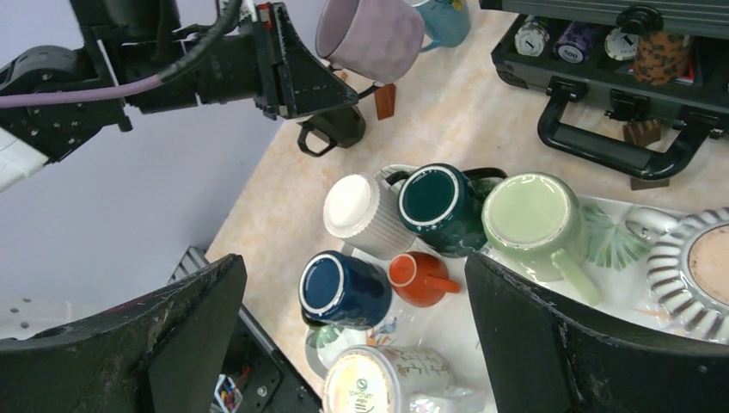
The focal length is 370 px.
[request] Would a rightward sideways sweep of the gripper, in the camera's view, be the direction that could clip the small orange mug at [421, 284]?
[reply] yes
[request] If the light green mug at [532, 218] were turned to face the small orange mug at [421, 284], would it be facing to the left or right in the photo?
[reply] left
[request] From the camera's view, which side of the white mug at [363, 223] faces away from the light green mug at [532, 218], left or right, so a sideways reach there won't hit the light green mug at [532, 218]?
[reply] left
